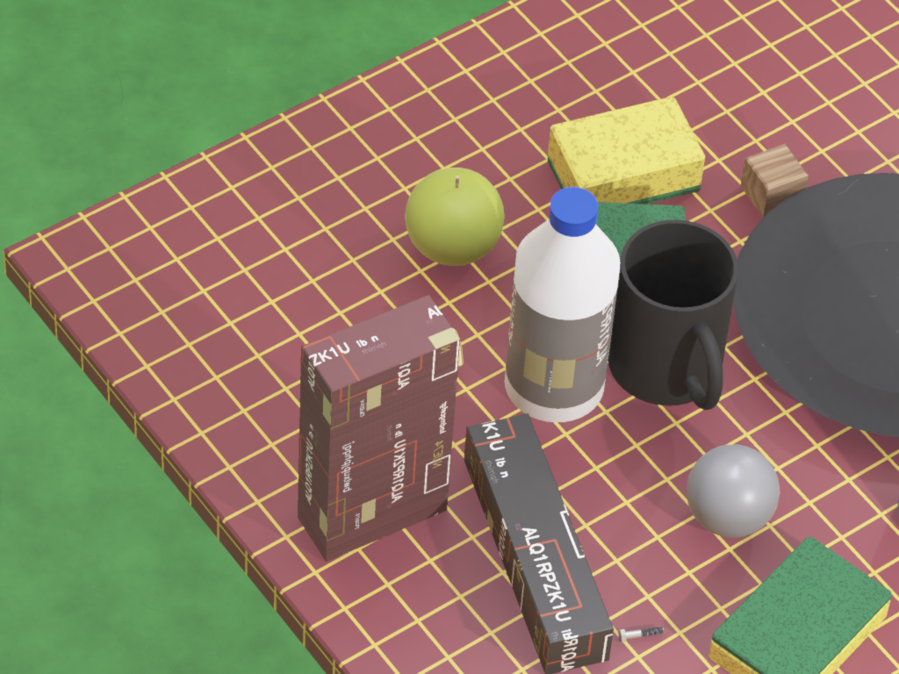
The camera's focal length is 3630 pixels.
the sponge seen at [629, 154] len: 0.10 metres
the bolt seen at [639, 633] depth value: 2.29 metres
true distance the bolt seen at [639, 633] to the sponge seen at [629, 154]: 0.37 metres
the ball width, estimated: 0.06 metres
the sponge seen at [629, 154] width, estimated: 0.07 metres
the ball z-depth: 2.30 metres
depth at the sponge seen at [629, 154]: 2.49 metres
